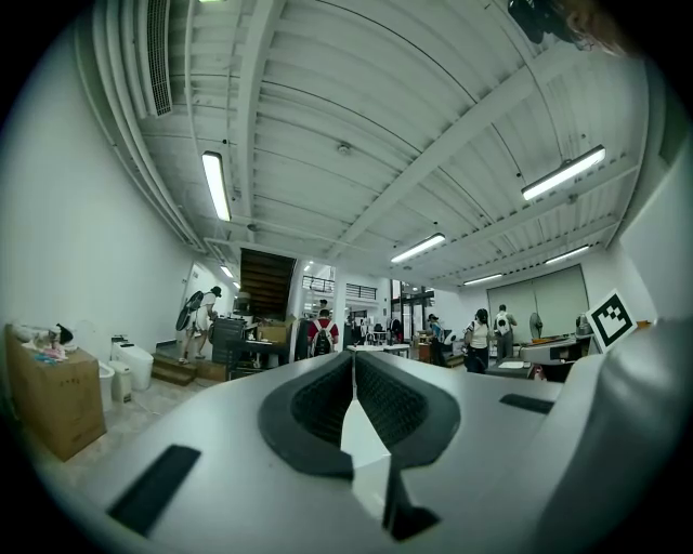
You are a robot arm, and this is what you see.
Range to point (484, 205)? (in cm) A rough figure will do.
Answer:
184
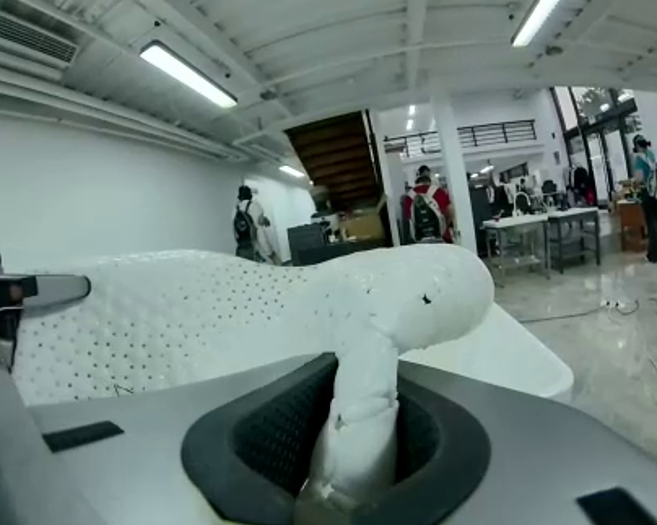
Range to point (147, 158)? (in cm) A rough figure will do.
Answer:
259
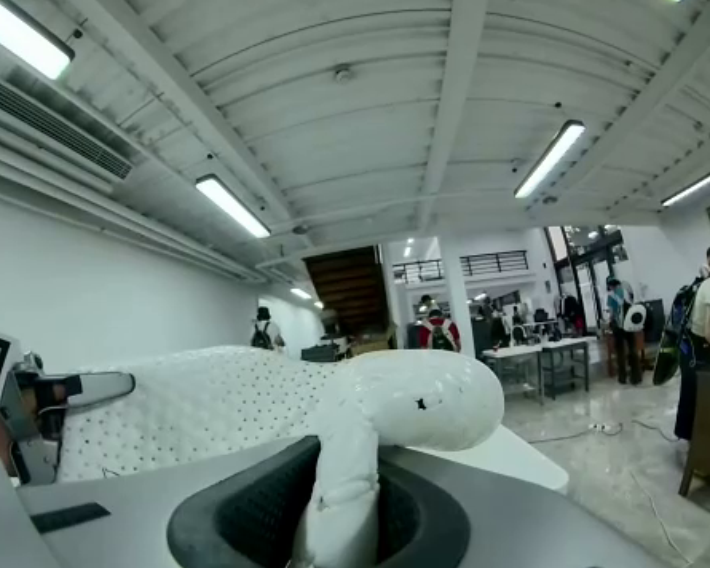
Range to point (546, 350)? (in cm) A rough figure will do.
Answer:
282
